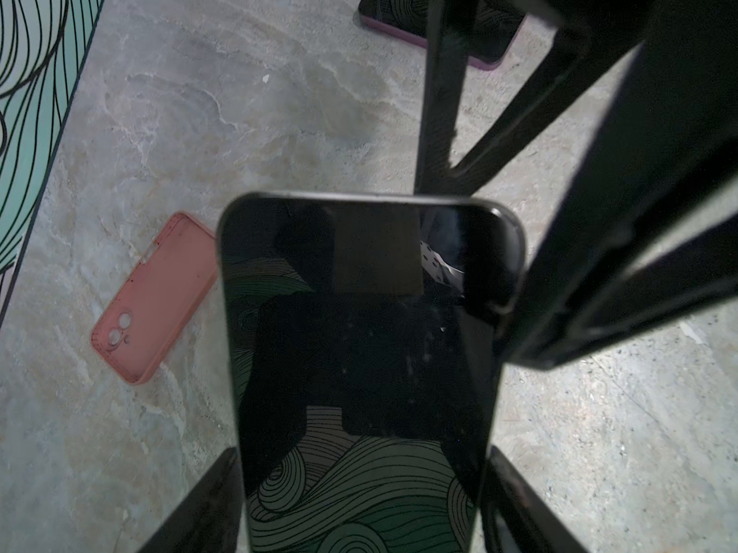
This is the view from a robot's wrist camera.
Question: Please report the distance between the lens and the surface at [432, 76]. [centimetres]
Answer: ~9 centimetres.

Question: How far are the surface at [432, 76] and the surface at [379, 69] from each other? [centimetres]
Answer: ~25 centimetres.

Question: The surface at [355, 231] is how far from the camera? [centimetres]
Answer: ~7 centimetres.

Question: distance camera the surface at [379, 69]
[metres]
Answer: ~0.30 metres.

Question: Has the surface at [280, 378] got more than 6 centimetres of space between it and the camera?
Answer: Yep.

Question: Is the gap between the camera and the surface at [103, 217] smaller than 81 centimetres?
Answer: Yep.

